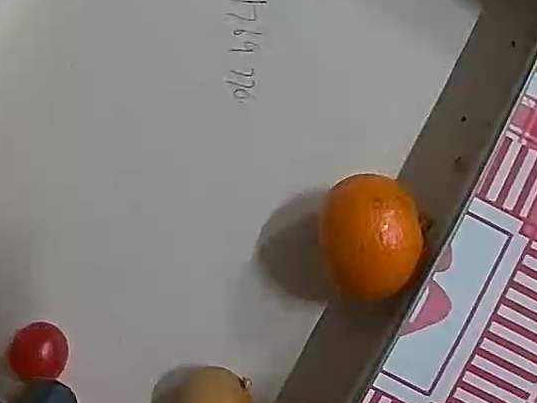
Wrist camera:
- The tangerine seen at (369, 227): how wide?
- 3.0 centimeters
- distance from camera to the tan round fruit seen at (213, 399)?
- 18.5 centimeters
- The tangerine seen at (369, 227) from the tan round fruit seen at (213, 399), distance?
- 7.4 centimeters
